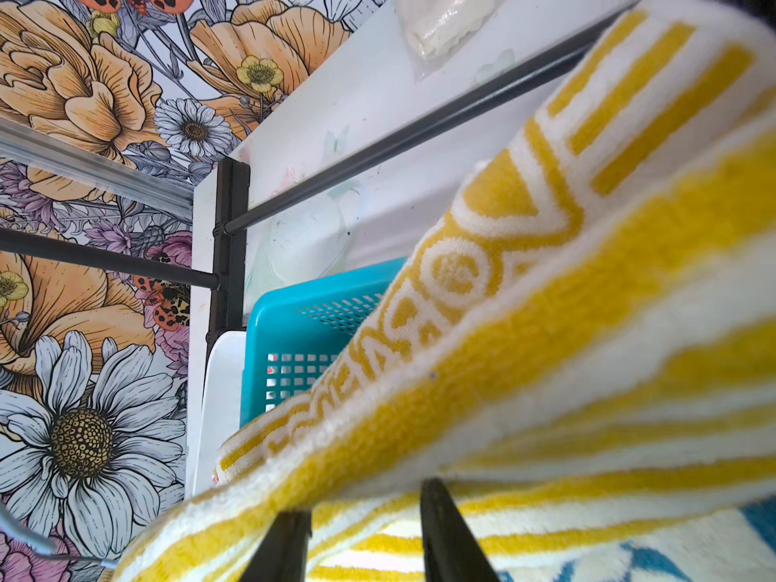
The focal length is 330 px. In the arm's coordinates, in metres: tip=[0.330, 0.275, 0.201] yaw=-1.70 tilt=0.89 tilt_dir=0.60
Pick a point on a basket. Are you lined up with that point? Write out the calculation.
Basket: pixel (306, 318)
Going straight down, the gripper lands at: (366, 490)
Error right in the picture ≈ -0.164 m
Error up in the picture ≈ 0.067 m
Picture right, in the arm's axes = (cos(yaw), sin(yaw)) = (cos(-1.70), sin(-1.70)) = (-0.129, -0.992)
Picture up, in the arm's axes = (-sin(yaw), cos(yaw)) = (0.992, -0.129)
Move = error right × picture right + error up × picture up = -0.164 × (-0.129, -0.992) + 0.067 × (0.992, -0.129) = (0.088, 0.154) m
New position = tip + move = (0.330, 0.275) + (0.088, 0.154) = (0.418, 0.429) m
Length of the move = √(0.088² + 0.154²) = 0.177 m
Lined up (within 0.02 m)? 0.177 ≥ 0.02, so no
